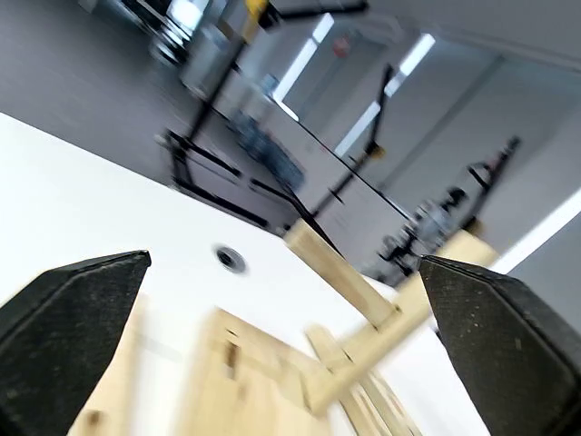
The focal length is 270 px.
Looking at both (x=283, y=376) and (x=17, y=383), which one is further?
(x=283, y=376)

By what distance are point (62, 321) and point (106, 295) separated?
0.042 feet

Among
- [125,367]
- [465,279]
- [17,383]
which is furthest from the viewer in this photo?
[125,367]

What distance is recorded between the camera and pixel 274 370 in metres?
0.278

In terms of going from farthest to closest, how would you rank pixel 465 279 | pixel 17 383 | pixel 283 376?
1. pixel 283 376
2. pixel 465 279
3. pixel 17 383

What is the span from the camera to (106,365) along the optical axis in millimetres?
80

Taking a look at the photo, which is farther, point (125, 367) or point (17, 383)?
point (125, 367)

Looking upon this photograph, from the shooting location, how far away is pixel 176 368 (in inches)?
9.31

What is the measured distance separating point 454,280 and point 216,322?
9.60 inches

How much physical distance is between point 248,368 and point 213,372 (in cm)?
3.8

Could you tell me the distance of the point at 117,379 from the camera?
0.595 ft

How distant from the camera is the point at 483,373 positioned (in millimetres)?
68

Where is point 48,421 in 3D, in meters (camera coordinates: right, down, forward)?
(-0.054, 0.041, 0.061)

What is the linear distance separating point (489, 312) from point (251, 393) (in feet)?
0.728

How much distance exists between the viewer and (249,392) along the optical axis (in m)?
0.236

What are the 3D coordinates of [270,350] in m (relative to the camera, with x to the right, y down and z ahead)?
(-0.021, 0.121, 0.297)

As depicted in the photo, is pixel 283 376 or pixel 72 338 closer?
pixel 72 338

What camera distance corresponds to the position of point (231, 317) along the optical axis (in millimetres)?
298

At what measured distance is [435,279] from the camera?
88mm

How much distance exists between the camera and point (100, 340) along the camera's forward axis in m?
0.074

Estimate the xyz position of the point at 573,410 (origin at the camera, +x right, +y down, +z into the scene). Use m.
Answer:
(0.053, 0.032, 0.050)

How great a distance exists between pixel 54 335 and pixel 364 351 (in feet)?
0.881
